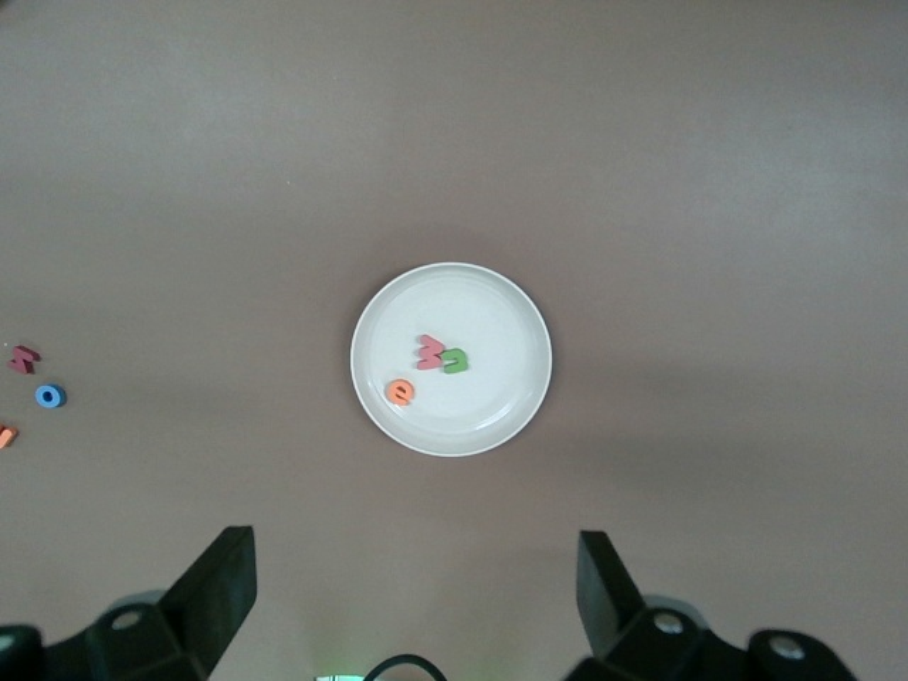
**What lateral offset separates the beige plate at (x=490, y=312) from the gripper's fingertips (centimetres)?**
I'd say 5 centimetres to the right.

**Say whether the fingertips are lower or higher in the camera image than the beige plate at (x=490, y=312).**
The fingertips are lower in the camera image.

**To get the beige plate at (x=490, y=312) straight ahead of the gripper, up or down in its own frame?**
Go up.

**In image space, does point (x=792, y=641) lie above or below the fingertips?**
Point (x=792, y=641) appears below the fingertips in the picture.

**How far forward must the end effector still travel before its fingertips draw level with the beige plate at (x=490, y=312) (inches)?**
15 inches more.

